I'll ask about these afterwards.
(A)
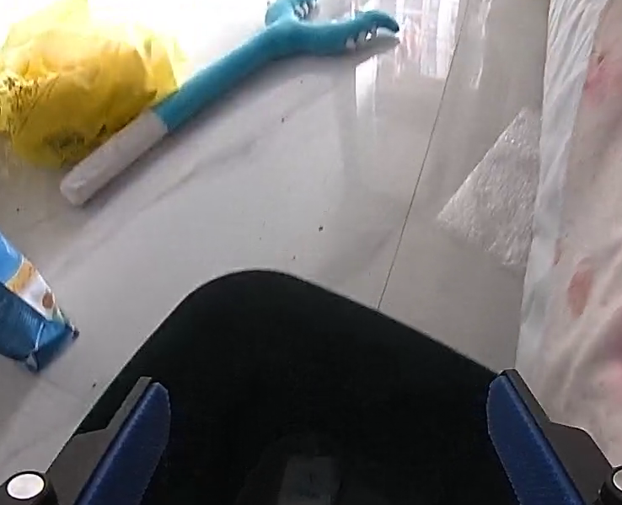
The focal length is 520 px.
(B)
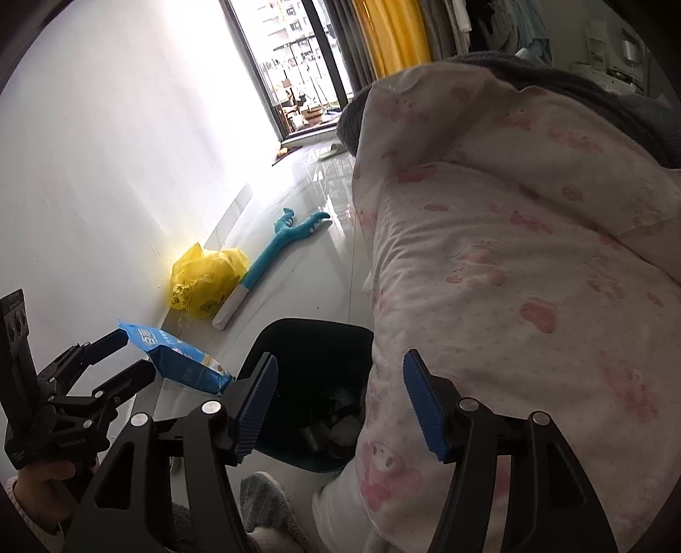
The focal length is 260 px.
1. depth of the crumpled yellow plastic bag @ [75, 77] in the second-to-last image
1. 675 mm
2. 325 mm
1. 675 mm
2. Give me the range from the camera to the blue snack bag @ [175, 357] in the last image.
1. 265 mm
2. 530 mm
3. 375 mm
2. 530 mm
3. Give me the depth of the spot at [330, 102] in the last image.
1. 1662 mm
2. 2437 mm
2. 2437 mm
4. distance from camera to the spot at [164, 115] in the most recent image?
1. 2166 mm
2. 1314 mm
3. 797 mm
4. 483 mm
3. 797 mm
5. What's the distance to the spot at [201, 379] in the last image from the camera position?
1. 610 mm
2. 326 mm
1. 610 mm
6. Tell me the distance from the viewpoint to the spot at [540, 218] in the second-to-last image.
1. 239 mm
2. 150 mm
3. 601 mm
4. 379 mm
4. 379 mm
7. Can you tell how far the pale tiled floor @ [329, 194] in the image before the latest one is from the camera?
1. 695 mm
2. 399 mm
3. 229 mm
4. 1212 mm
1. 695 mm
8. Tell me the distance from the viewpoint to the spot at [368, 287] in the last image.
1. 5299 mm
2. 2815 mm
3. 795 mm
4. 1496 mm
3. 795 mm
